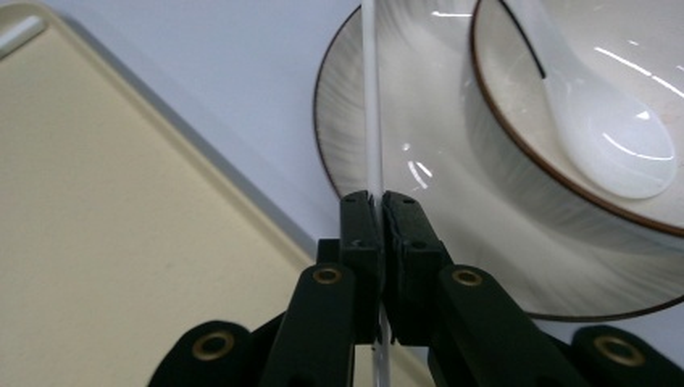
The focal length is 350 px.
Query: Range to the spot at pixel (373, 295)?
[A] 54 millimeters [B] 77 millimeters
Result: [B] 77 millimeters
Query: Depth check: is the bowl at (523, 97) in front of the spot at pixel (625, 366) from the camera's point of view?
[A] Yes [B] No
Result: [B] No
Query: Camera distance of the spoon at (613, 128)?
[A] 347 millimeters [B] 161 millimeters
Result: [B] 161 millimeters
